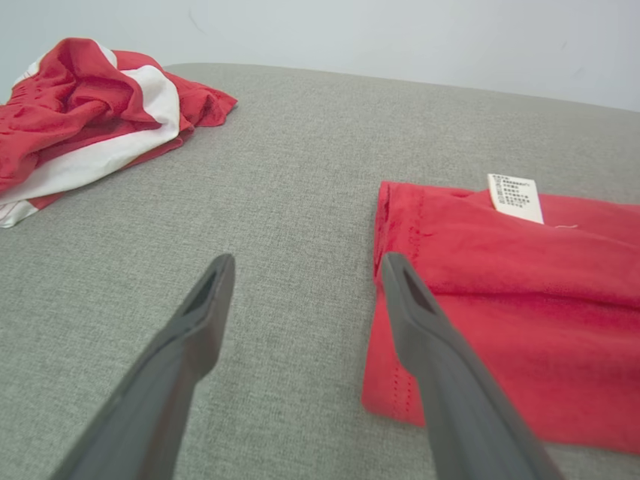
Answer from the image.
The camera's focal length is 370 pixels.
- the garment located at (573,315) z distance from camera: 163 millimeters
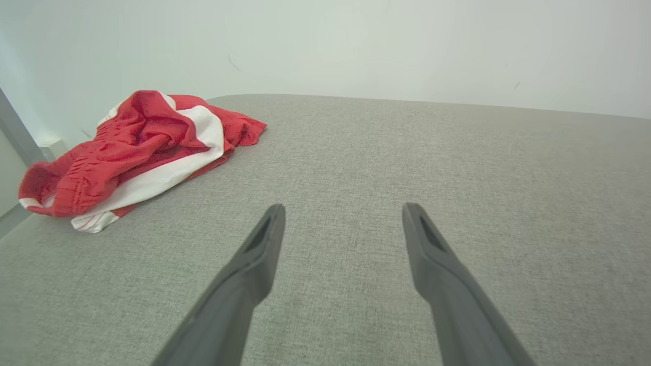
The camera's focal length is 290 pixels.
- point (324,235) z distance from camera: 218 millimeters
